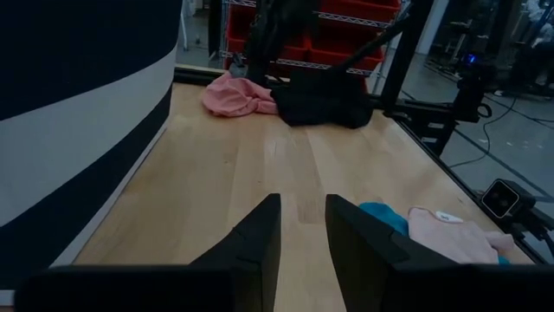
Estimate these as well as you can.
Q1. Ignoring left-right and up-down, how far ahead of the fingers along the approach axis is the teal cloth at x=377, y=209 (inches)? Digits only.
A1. 8.4

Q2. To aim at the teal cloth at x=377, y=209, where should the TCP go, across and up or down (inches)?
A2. right: 4.4; down: 4.9

